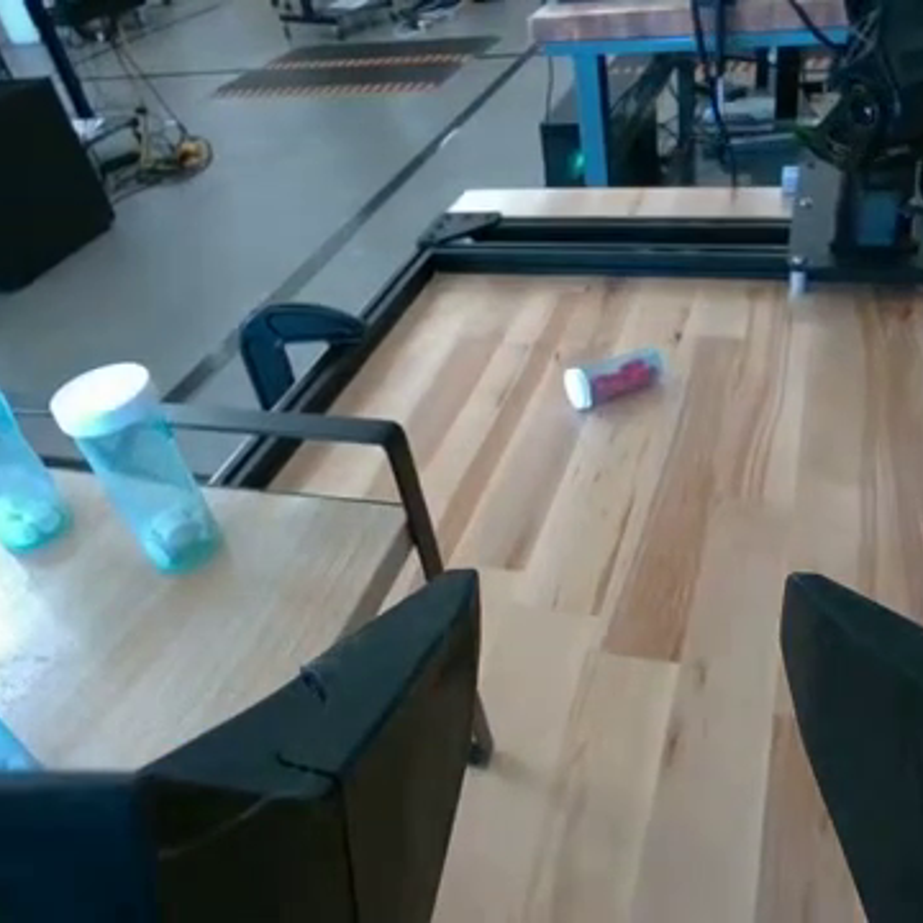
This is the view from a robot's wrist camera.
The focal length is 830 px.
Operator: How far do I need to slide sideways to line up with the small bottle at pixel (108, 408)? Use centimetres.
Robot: left: 13.7
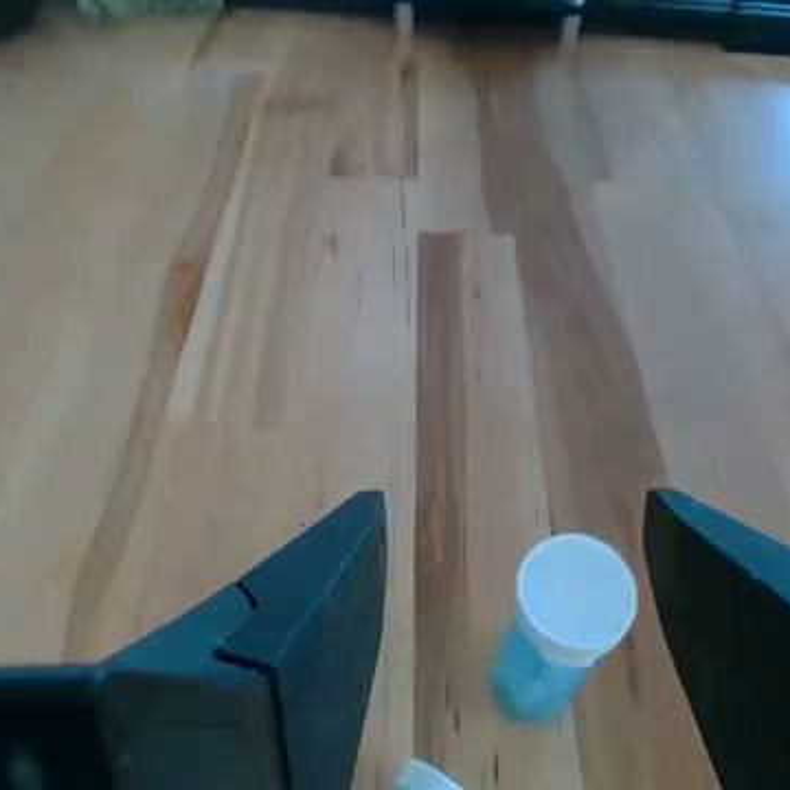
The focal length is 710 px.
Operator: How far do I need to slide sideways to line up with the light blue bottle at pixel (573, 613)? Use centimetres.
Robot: right: 1.3
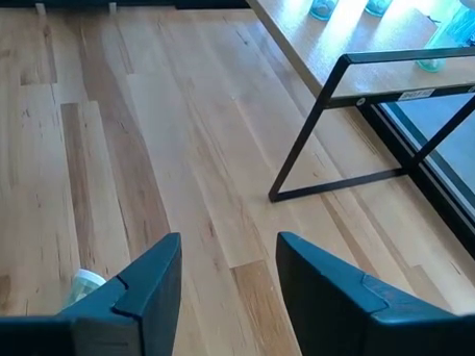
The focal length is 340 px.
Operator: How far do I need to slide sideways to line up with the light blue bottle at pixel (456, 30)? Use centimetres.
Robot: right: 19.8
